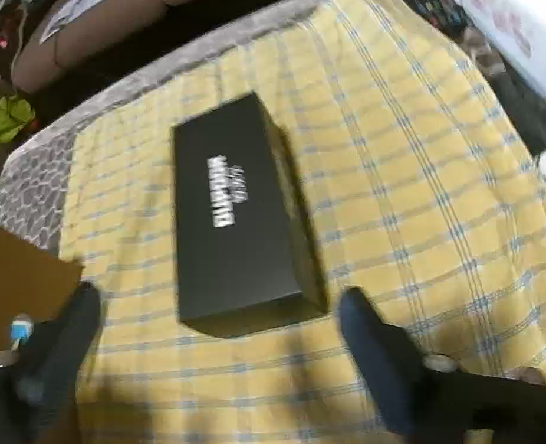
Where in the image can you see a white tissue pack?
(535,33)

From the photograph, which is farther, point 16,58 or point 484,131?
point 16,58

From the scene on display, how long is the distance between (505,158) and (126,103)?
1.660ft

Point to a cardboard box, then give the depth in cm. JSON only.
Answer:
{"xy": [16, 287], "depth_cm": 27.7}

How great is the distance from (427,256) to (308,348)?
11.1cm

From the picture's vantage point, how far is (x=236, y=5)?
2.848ft

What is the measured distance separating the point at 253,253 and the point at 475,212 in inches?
6.74

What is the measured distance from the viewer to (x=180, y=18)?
34.49 inches

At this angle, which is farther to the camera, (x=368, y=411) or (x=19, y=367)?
(x=368, y=411)

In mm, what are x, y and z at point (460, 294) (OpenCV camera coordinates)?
(135, 54, 232)

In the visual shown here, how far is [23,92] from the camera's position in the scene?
98.5 centimetres

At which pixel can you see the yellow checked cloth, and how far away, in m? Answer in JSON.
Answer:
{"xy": [405, 210], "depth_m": 0.278}

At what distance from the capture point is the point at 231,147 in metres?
0.279

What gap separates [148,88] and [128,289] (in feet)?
1.031

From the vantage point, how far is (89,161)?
465 mm

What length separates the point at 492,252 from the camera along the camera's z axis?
0.232 metres

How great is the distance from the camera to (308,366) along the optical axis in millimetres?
255

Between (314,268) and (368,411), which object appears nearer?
(368,411)

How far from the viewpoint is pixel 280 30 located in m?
0.441

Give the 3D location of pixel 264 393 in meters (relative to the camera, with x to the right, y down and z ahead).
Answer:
(-0.003, 0.131, 0.257)
